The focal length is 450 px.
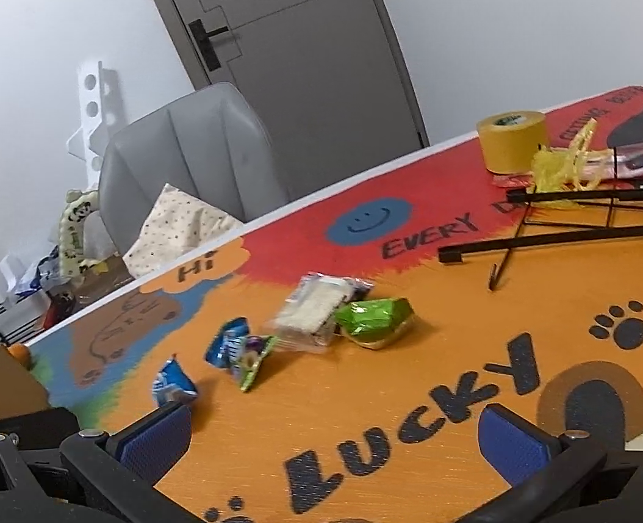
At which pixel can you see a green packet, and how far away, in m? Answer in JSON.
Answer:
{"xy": [373, 320], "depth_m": 0.306}

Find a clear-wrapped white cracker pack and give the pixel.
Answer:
(314, 304)

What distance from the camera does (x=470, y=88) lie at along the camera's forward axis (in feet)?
4.548

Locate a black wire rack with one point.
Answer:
(616, 212)

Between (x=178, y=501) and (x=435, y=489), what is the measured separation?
0.169 metres

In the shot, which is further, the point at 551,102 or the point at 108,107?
the point at 108,107

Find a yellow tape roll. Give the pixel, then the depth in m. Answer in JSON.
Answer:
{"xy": [509, 138], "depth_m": 0.444}

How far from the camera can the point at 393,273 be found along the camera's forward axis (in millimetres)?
392

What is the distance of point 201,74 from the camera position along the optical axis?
1779mm

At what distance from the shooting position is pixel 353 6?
5.757 feet

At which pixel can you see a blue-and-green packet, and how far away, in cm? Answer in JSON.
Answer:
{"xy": [240, 351], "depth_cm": 33.8}

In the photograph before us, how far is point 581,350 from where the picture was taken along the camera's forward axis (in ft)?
0.817

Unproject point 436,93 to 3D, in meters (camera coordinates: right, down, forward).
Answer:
(0.452, -0.678, 1.704)

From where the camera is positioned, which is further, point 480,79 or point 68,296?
point 68,296

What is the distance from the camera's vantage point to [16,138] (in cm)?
169.9

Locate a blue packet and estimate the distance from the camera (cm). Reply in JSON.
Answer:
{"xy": [175, 381], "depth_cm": 33.1}

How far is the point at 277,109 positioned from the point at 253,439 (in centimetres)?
180.2

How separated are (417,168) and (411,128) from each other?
1.601 meters

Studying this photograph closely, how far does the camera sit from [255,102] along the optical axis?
1.880 meters

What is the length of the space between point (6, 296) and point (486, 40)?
2.205 m

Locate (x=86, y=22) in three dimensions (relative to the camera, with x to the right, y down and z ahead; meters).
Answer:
(-0.988, -1.032, 1.564)

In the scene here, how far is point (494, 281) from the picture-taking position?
331mm

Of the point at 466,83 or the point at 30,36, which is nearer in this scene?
the point at 466,83
